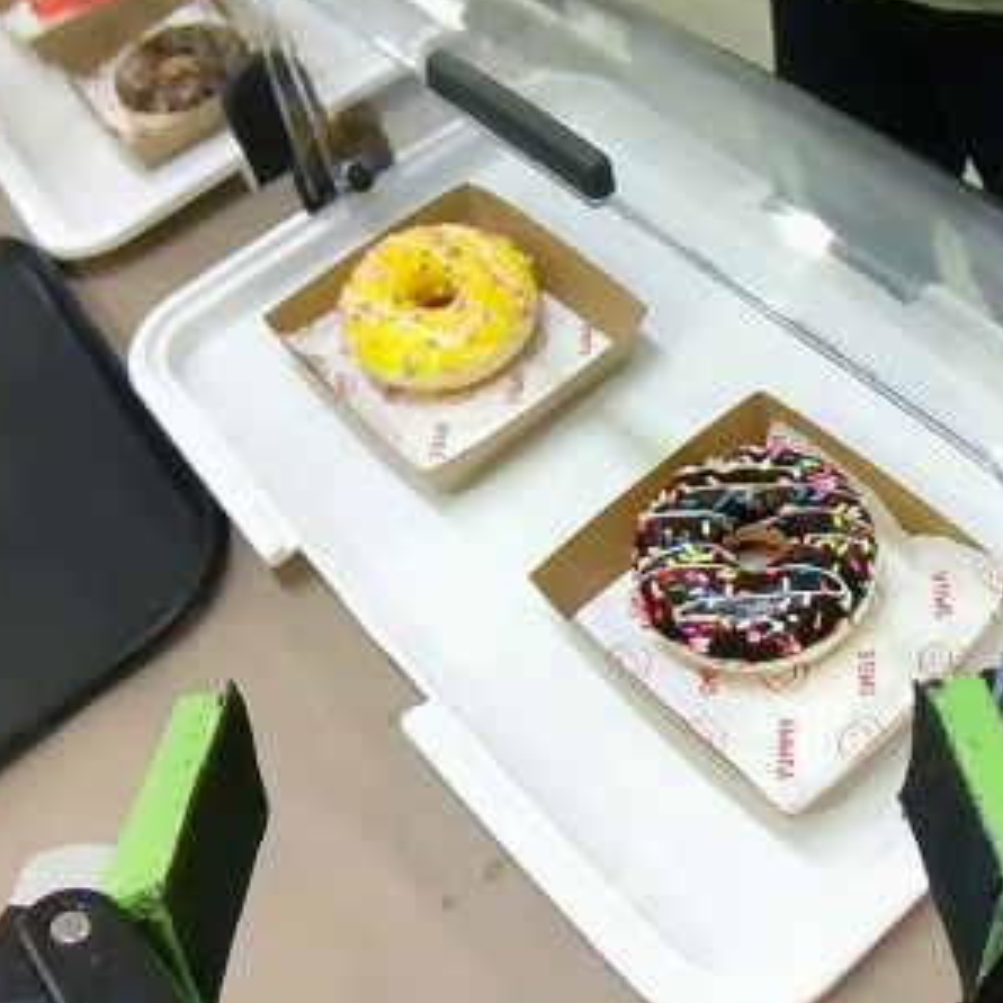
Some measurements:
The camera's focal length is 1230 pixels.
(1) What is the direct line distance between the square brown cardboard holder at pixel (x=565, y=268) and the sprinkled donut at pixel (x=775, y=501)? Tell me briefly.
Solution: approx 182 millimeters
(2) Find the true width of the yellow donut at pixel (x=437, y=302). Tell me briefly.
Solution: About 90 millimeters across.
(3) How far does the camera sit from the sprinkled donut at pixel (x=775, y=501)? Tell me briefly.
Solution: Approximately 463 millimeters.
(4) need width of the sprinkled donut at pixel (x=775, y=501)
Tell me briefly.
Solution: roughly 92 millimeters
